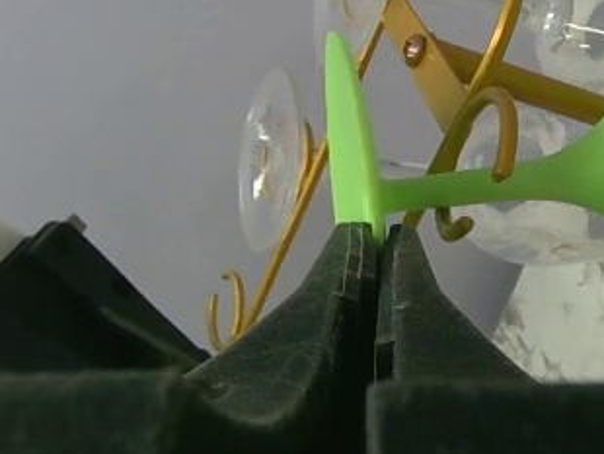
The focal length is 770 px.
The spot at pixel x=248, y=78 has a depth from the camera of 67.8 cm.
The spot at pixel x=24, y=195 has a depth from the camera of 69.2 cm.
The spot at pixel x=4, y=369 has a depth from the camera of 35.4 cm.
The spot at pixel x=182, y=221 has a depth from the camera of 72.1 cm.
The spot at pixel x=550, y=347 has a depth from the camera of 67.1 cm.
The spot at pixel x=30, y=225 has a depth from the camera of 70.2 cm.
